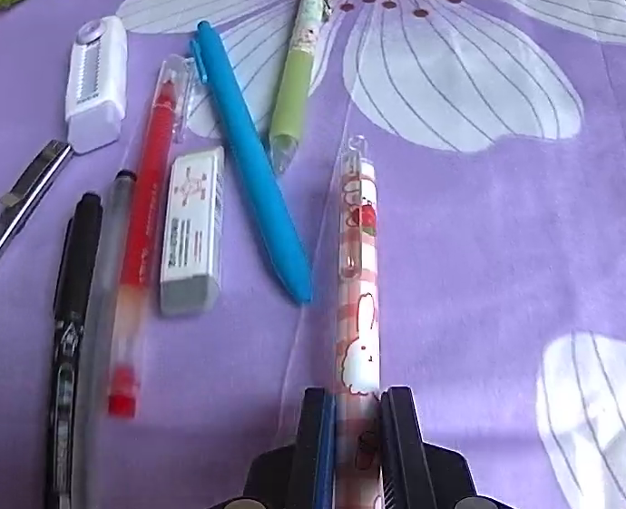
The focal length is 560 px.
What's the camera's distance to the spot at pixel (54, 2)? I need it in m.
0.28 m or so.

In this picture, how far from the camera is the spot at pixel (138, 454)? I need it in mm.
About 142 mm from the camera.

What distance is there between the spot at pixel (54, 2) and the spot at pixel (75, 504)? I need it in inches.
11 in

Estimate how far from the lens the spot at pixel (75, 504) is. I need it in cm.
Approximately 13 cm.

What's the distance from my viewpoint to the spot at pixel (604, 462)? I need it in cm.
It's 12 cm away.

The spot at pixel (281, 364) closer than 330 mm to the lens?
Yes.

